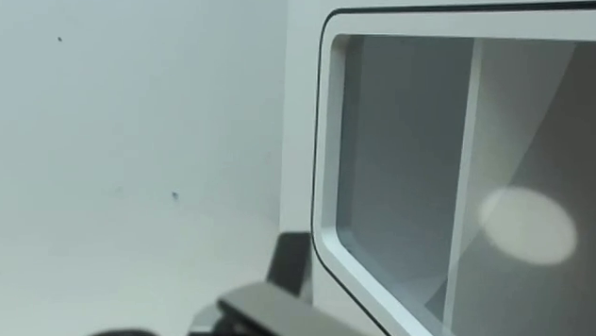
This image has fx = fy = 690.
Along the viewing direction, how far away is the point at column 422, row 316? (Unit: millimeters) 314
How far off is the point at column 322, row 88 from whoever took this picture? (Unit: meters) 0.351
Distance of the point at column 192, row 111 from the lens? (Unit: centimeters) 44.1
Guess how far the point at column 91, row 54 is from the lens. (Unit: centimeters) 40.6
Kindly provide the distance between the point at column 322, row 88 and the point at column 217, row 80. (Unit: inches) 4.3
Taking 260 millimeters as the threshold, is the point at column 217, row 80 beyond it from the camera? yes
